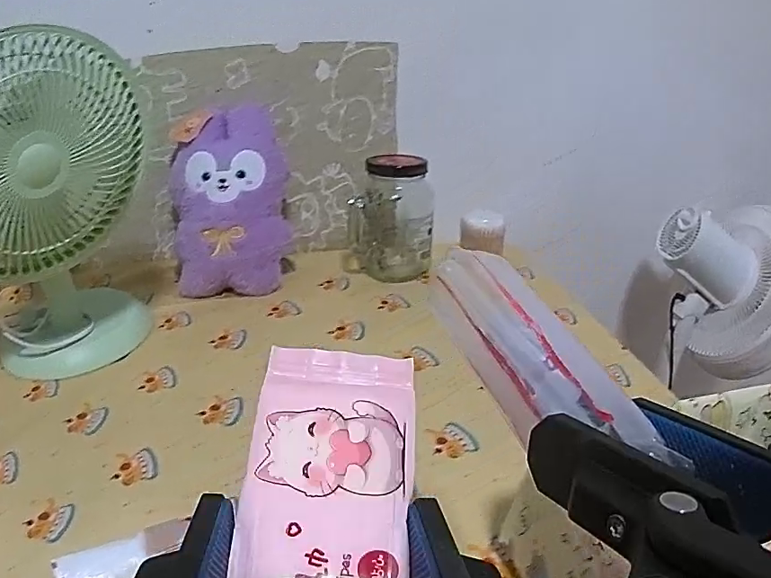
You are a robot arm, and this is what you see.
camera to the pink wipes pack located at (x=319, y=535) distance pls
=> 4.5 in
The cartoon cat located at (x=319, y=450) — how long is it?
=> 1.3 in
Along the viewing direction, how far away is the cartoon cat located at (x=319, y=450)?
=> 5.0 in
